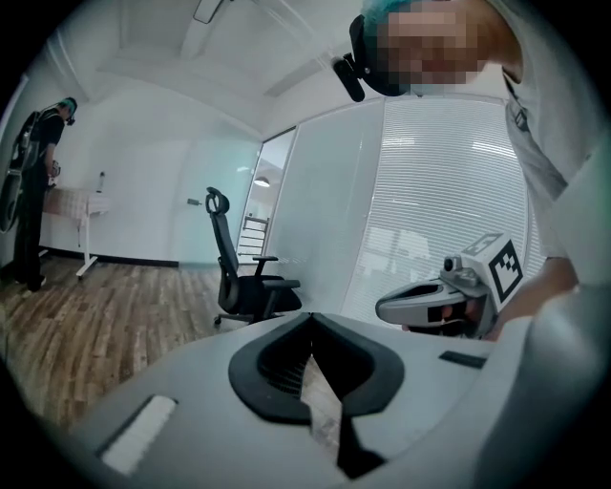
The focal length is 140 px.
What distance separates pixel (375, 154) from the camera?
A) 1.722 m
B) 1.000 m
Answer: B) 1.000 m
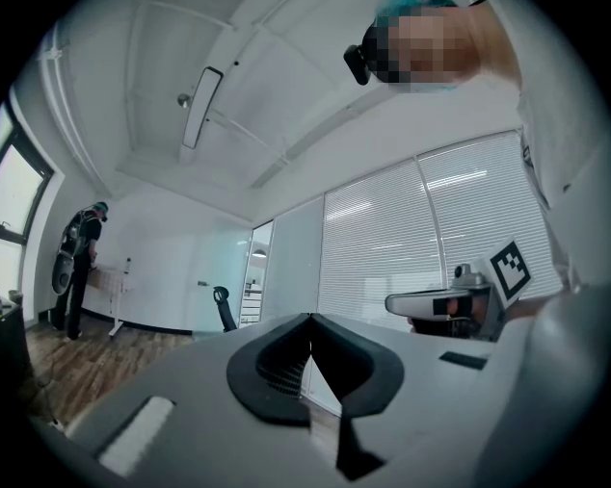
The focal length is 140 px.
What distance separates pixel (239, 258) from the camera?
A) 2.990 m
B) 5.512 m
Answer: A) 2.990 m
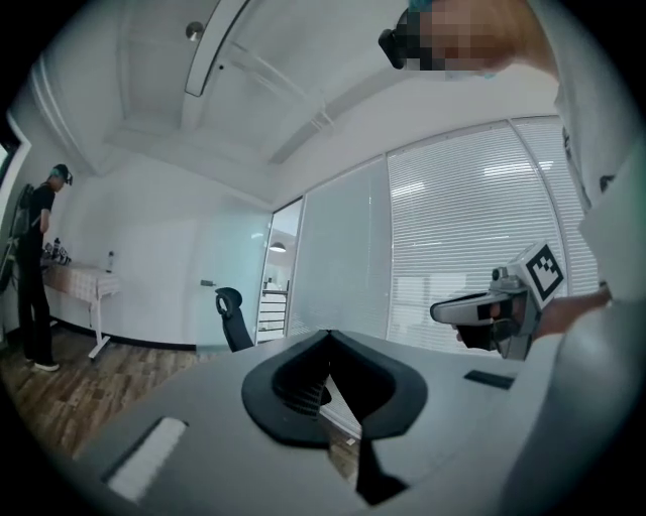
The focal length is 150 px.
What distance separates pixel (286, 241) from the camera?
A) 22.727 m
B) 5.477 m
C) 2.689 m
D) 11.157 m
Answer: C) 2.689 m
